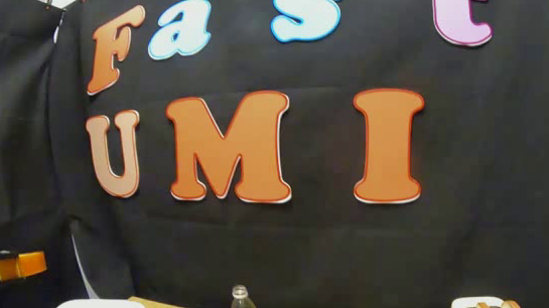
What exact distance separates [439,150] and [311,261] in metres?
0.451

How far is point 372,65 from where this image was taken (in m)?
0.726

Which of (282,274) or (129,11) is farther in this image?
(129,11)

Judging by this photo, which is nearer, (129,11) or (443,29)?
(443,29)

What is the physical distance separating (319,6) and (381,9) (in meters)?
0.159

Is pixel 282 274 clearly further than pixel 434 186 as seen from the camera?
Yes

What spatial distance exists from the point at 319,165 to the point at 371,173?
126 millimetres

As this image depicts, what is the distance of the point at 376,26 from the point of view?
72.2cm

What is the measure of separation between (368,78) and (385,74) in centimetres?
4.2

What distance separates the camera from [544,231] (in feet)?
1.872

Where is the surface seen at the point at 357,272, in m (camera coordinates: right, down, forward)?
(0.197, 0.339, 0.740)

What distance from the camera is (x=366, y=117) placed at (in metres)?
0.731

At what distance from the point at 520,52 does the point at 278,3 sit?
25.78 inches

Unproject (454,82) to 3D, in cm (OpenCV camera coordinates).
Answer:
(41.2, -20.8, 66.0)

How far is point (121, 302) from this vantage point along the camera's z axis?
0.594 m

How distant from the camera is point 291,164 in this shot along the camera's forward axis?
2.600ft

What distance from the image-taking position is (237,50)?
2.762 feet

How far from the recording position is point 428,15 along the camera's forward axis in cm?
68.1

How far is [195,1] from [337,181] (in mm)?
761

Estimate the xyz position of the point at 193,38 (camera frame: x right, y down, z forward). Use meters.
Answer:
(-0.260, -0.385, 0.889)

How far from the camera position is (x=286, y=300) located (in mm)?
808
